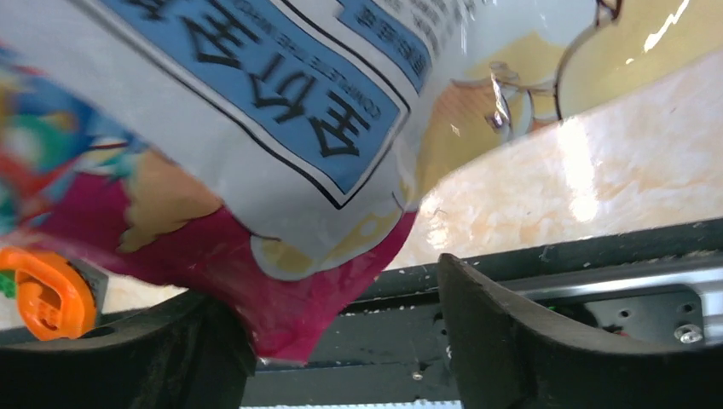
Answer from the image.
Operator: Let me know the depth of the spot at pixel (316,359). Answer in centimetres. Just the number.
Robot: 39.7
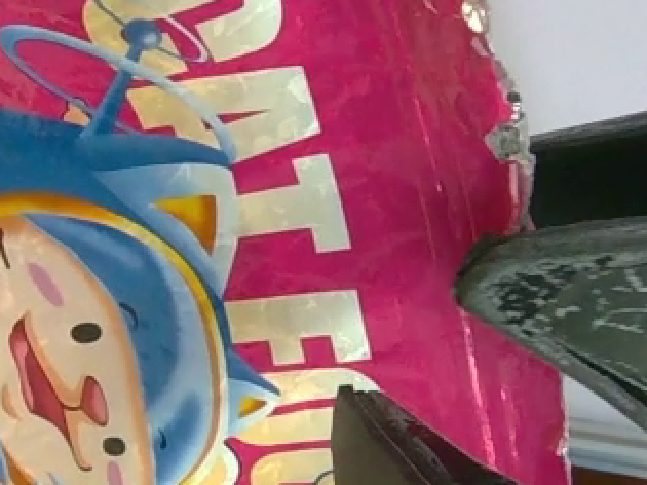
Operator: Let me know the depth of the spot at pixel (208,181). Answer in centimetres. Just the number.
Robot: 16.2
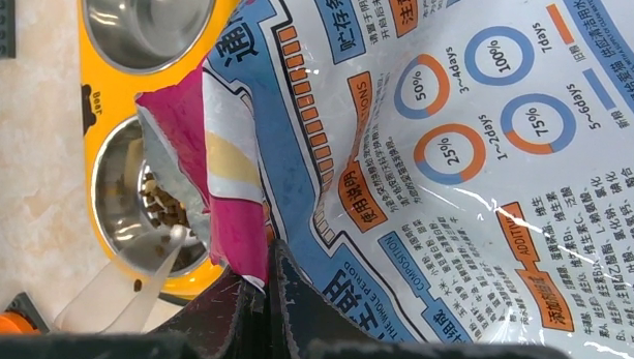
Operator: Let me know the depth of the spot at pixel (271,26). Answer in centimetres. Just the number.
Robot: 13.1
